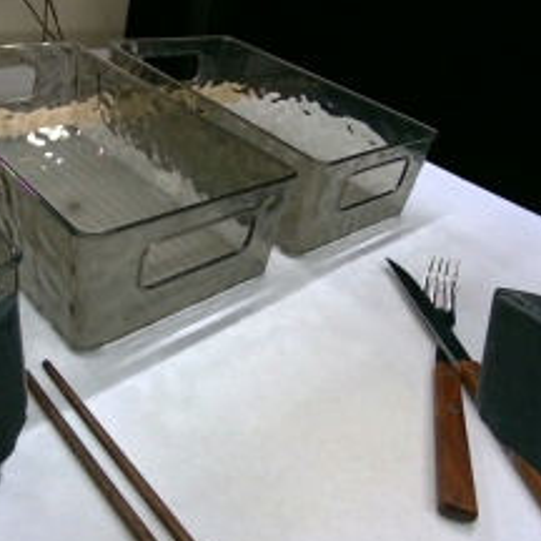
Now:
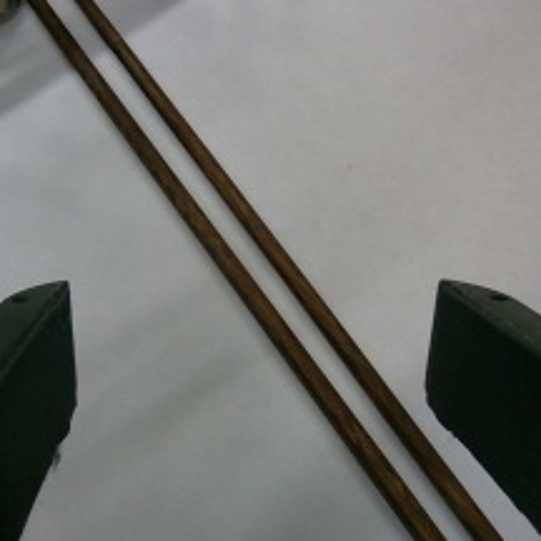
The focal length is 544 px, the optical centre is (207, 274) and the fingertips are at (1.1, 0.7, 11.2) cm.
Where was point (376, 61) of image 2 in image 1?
[241, 417]
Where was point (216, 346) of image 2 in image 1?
out of view
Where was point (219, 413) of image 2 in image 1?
out of view
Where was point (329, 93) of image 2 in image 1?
[213, 435]
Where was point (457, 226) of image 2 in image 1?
[303, 517]
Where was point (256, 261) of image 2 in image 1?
out of view
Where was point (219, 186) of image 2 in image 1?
[143, 492]
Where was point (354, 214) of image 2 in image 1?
[235, 510]
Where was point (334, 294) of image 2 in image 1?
out of view
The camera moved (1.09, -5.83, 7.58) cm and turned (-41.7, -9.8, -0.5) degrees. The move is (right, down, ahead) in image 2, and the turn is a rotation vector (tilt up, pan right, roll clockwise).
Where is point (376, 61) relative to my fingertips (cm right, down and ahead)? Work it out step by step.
In image 1: (241, 417)
Lens distortion: small
Corrected for the turn = (241, 417) rotated by (41.7, 9.8, 0.5) degrees = (349, -5)
Disparity in y = -5 - 61 = -66 px
Pixels from centre = -5 - 274 = -279 px
Depth = (focal length * move down - pixels from centre * move ahead) / disparity = (544 * (-5.83) - (-279) * 7.58) / (-66) = (-3171.52 - (-2114.82)) / (-66) = -1056.7 / (-66) = 16.0 cm
Right of the camera = (x - centre x) * depth / focal length = (376 - 207) * 16.0 / 544 = 5.0 cm
Down from the camera = (y - centre y) * depth / focal length = (61 - 274) * 16.0 / 544 = -6.3 cm
From the fingertips = (right, down, depth) - fingertips = (5.0, -6.3, 16.0) - (1.1, 0.7, 11.2) = (3.9, -7.0, 4.8) cm
If I closed now, would that point be between the fingertips? no
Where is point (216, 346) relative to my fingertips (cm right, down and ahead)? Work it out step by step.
In image 1: out of view, so can't triangulate
Estimated depth ≈ 14.7 cm
Right of the camera = (x - centre x) * depth / focal length = (216 - 207) * 14.7 / 544 = 0.2 cm
Down from the camera = (y - centre y) * depth / focal length = (346 - 274) * 14.7 / 544 = 1.9 cm
From the fingertips = (right, down, depth) - fingertips = (0.2, 1.9, 14.7) - (1.1, 0.7, 11.2) = (-0.9, 1.2, 3.5) cm
If I closed now, would that point be between the fingertips? no
